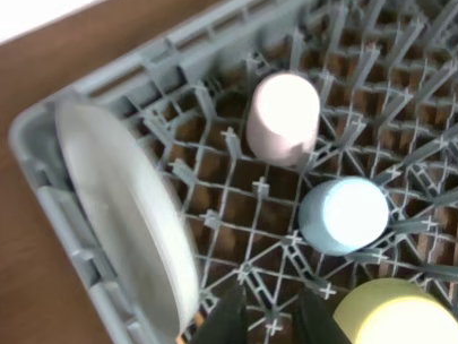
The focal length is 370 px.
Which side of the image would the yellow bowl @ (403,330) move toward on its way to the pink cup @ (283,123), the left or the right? left
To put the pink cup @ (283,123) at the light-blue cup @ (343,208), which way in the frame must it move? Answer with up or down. down
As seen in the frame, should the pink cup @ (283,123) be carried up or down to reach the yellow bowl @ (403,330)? down
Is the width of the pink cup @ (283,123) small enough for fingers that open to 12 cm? yes
